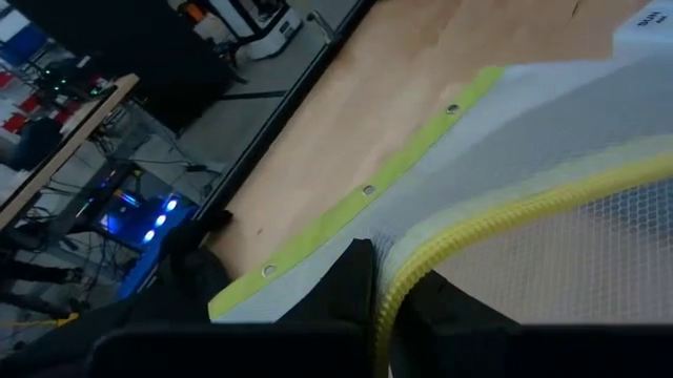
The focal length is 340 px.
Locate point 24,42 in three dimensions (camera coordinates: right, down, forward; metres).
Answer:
(-2.928, -1.398, 3.147)

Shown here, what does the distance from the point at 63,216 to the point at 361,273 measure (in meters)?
2.696

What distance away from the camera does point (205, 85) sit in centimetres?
323.4

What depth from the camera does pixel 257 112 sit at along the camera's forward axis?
2.799 m

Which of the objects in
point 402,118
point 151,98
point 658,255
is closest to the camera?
point 658,255

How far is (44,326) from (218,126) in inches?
73.69

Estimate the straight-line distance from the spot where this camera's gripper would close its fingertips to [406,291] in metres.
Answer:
0.039

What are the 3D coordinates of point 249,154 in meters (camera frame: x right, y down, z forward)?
(-0.117, -0.049, 0.446)

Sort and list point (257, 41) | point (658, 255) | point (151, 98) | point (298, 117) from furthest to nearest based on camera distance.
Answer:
point (257, 41), point (151, 98), point (298, 117), point (658, 255)

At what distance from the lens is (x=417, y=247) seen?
83 mm

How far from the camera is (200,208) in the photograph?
16.46 inches

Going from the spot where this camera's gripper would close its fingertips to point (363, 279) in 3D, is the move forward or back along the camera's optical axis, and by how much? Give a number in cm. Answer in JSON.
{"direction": "back", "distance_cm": 3.5}

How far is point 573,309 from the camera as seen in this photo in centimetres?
17.8

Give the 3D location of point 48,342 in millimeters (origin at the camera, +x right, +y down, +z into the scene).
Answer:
(-244, 127, 283)

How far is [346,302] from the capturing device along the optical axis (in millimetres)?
64

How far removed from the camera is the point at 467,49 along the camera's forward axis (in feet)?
1.157

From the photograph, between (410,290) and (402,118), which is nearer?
(410,290)

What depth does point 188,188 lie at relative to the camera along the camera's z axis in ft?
8.101

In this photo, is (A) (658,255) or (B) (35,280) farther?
(B) (35,280)

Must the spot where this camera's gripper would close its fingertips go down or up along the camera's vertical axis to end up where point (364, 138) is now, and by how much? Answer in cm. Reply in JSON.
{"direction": "up", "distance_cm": 7.6}

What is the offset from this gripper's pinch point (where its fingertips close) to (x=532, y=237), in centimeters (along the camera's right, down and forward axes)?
(11.0, 0.9, 10.0)

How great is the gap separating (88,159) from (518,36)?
8.949 ft

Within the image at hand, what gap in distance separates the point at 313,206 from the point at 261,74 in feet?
10.634

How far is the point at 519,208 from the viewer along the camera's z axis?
8.5cm

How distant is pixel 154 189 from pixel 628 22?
2471 mm

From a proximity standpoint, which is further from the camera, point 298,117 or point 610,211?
point 298,117

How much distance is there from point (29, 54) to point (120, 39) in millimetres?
1318
